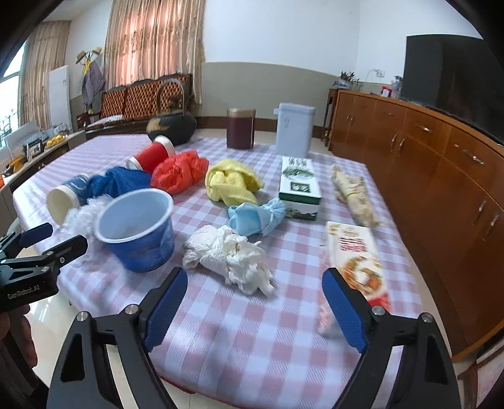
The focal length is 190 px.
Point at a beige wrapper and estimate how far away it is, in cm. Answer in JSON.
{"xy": [353, 195], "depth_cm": 24.1}
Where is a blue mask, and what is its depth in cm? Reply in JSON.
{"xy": [255, 217], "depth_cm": 20.6}
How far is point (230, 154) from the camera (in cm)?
42.6
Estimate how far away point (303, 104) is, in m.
2.199
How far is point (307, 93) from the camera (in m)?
2.094
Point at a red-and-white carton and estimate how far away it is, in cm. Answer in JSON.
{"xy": [356, 255], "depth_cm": 15.3}
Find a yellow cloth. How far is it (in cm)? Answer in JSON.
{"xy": [233, 182], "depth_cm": 23.5}
